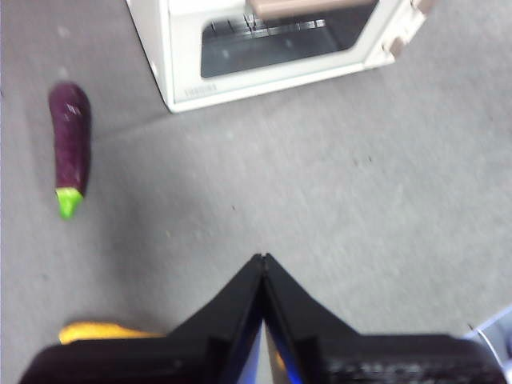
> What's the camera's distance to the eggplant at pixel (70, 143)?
42.6 cm
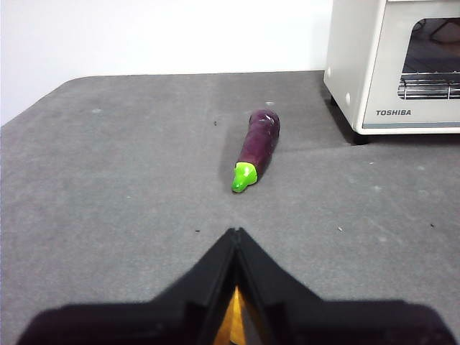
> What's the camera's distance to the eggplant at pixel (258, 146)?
38.7 cm
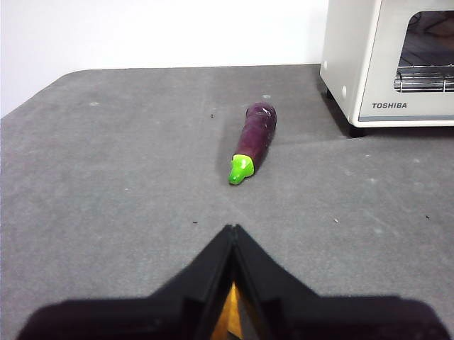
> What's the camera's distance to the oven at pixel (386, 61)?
36.3 cm
